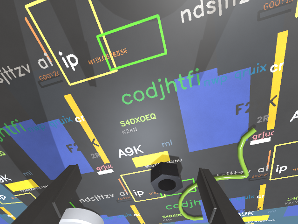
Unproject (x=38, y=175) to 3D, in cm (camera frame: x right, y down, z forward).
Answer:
(-16.5, 9.5, 21.3)

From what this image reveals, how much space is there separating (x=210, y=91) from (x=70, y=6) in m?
0.15

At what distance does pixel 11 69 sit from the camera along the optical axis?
0.459ft

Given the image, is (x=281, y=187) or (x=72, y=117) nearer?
(x=72, y=117)

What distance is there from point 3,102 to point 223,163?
27.8 centimetres

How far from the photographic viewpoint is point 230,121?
0.17 meters

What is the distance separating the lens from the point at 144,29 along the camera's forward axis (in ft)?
0.40

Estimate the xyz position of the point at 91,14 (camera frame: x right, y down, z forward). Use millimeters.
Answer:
(-48, -81, 118)

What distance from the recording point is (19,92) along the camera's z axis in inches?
5.95

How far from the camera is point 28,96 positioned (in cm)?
15.3

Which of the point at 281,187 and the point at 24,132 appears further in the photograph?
the point at 281,187

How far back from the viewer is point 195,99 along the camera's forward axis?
0.15 metres

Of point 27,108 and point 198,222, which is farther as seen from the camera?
point 198,222

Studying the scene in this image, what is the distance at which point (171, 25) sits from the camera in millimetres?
122

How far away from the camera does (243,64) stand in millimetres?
136

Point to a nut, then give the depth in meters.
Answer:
[165,174], 0.180 meters

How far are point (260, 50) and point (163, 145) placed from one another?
140mm

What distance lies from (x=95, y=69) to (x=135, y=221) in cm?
28.5
